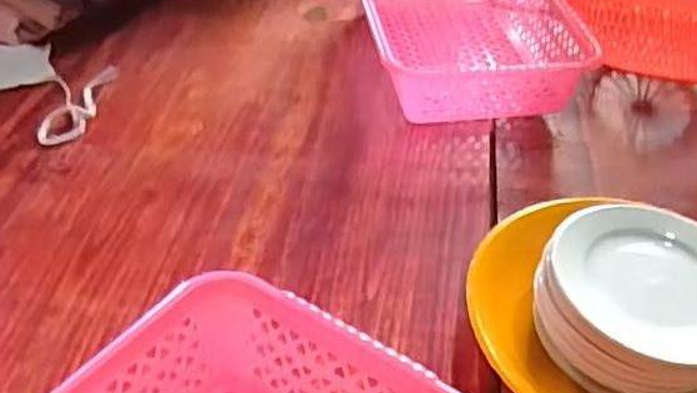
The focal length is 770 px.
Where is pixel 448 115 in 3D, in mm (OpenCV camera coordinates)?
(98, -80, 750)

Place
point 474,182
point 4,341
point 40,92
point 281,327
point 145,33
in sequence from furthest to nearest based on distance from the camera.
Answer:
point 145,33 → point 40,92 → point 474,182 → point 4,341 → point 281,327

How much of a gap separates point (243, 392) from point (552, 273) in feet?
0.726

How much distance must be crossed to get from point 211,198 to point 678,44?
1.504ft

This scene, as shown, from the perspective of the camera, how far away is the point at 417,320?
0.570 metres

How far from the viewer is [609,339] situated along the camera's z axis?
47.9cm

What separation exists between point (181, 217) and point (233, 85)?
0.197m

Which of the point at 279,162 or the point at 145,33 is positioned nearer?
the point at 279,162

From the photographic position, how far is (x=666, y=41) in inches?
28.19

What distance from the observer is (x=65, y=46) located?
826 millimetres

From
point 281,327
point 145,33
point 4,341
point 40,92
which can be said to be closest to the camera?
point 281,327

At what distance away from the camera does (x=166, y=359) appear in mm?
478

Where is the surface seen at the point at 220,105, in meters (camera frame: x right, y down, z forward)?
(-0.123, -0.088, 0.765)

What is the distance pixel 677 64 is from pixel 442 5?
308 mm

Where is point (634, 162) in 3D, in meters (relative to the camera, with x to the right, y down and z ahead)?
(0.308, -0.037, 0.803)

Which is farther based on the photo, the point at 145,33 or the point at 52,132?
the point at 145,33

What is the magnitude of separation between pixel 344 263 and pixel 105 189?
21.6cm

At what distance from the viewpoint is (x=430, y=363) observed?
53.9 cm

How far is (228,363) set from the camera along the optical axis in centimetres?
51.8

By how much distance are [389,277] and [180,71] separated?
34.6 cm

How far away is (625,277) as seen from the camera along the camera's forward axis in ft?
1.710

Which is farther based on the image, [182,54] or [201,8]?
[201,8]

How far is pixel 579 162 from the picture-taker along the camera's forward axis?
0.746 metres
